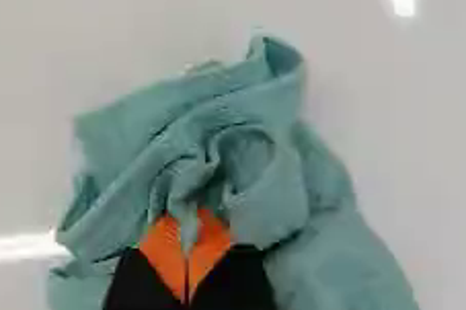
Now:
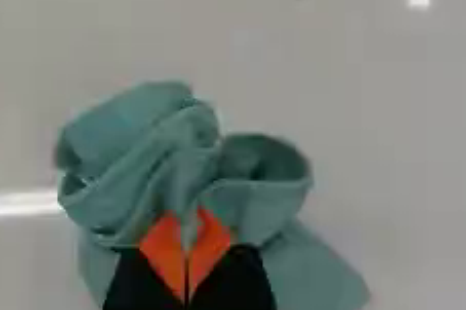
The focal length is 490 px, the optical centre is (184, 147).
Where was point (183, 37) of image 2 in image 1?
out of view
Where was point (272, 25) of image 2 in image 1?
out of view
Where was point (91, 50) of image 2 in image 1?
out of view
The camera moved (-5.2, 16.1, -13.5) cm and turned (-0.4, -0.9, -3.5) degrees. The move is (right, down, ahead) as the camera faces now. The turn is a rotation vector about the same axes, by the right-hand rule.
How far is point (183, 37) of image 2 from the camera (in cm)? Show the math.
In image 1: out of view, so can't triangulate
Estimated depth ≈ 35.2 cm
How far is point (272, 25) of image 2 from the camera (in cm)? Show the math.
In image 1: out of view, so can't triangulate
Estimated depth ≈ 35.2 cm
